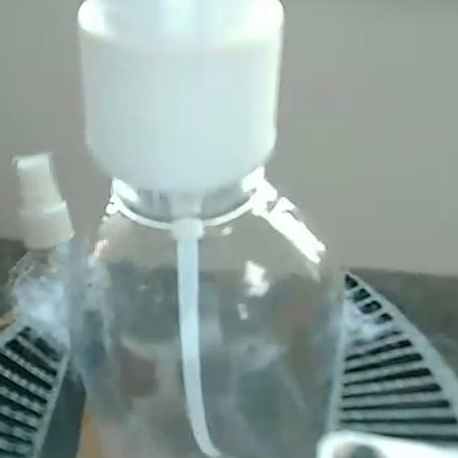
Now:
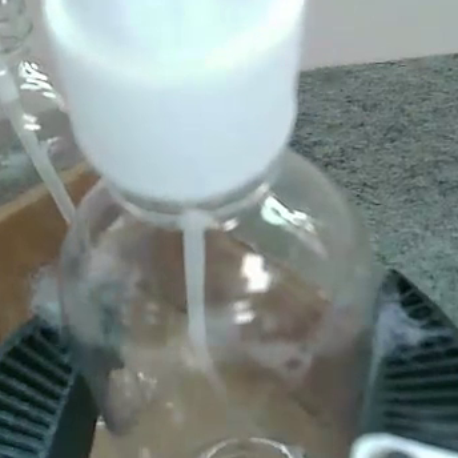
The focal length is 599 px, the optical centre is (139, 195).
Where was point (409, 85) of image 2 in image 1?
hidden
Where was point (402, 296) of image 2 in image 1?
on the gripper
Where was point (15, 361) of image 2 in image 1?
on the gripper
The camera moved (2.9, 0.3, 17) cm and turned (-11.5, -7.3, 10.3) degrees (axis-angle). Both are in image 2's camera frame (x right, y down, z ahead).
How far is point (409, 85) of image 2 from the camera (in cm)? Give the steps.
Same point in image 1: hidden, so can't triangulate
Estimated depth ≈ 24.5 cm
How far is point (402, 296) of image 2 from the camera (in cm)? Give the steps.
Same point in image 1: it moves with the camera, so can't triangulate
Estimated depth ≈ 10.2 cm
